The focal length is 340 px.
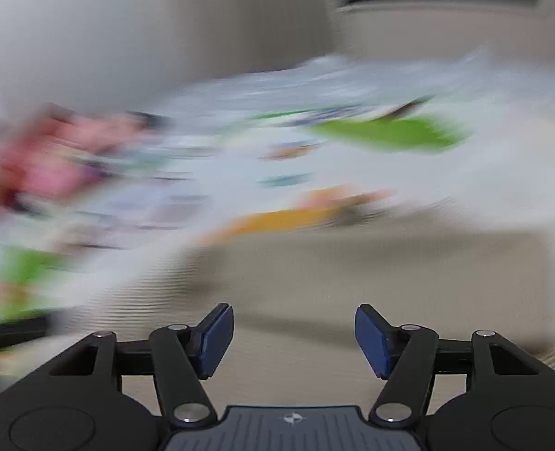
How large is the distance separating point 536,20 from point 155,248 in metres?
2.091

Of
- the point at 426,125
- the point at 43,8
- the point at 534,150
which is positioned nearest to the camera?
the point at 534,150

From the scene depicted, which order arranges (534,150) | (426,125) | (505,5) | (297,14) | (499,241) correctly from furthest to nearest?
1. (297,14)
2. (505,5)
3. (426,125)
4. (534,150)
5. (499,241)

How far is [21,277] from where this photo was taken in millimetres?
437

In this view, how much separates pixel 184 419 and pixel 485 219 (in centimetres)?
28.8

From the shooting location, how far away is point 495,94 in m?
0.474

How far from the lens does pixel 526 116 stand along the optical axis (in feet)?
1.253

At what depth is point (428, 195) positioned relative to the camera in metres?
0.308

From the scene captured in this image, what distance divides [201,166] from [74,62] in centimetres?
128.2

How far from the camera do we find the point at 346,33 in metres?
1.892

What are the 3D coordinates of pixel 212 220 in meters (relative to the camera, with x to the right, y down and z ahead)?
(-0.076, -0.005, 0.392)

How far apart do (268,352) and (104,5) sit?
182.4cm

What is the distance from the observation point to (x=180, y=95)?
1321 millimetres

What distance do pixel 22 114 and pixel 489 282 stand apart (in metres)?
1.629

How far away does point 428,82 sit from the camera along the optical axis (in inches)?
23.87

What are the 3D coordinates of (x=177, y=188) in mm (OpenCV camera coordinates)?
(-151, -55, 498)

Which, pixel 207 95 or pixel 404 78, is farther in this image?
pixel 207 95

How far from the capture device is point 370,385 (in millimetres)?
167

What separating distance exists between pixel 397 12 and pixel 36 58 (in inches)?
76.20

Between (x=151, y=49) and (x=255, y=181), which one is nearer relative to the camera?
(x=255, y=181)

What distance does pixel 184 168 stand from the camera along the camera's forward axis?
56.1cm

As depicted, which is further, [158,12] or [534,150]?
[158,12]

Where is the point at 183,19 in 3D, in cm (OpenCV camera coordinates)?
(-56.2, -119.7, 168.1)
